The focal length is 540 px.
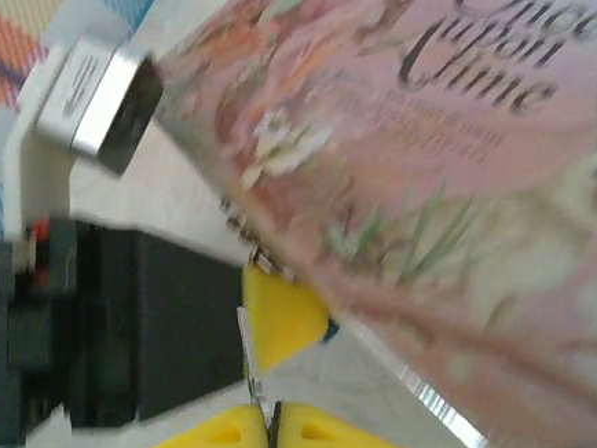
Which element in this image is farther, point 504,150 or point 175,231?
point 175,231

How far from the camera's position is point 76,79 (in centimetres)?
17.4

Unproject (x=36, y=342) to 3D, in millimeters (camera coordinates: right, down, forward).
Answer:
(-70, 32, 140)

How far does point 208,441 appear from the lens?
76 millimetres

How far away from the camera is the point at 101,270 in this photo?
16.3cm

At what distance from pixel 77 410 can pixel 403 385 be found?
146 mm

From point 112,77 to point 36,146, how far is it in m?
0.034

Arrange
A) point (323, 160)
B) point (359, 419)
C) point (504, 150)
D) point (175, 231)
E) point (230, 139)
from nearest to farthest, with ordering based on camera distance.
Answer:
1. point (504, 150)
2. point (323, 160)
3. point (230, 139)
4. point (359, 419)
5. point (175, 231)

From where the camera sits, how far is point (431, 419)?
23.3 centimetres

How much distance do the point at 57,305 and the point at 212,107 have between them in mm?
105

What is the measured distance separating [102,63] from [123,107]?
16mm

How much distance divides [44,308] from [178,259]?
40 millimetres

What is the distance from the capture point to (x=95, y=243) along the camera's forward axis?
0.164 m

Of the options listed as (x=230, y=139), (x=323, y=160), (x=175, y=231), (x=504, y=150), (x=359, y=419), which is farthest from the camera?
(x=175, y=231)

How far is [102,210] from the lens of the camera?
503 millimetres

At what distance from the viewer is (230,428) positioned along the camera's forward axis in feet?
0.267

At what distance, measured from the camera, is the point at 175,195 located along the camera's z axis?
43.3 centimetres

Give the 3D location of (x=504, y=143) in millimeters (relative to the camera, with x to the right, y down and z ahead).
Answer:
(55, -22, 149)

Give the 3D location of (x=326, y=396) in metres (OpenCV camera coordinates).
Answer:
(0.014, 0.086, 0.268)

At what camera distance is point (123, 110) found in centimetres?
18.1

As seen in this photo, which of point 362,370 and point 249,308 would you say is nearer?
point 249,308

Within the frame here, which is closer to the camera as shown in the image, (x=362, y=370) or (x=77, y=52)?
(x=77, y=52)

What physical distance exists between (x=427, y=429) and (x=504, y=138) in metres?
0.137
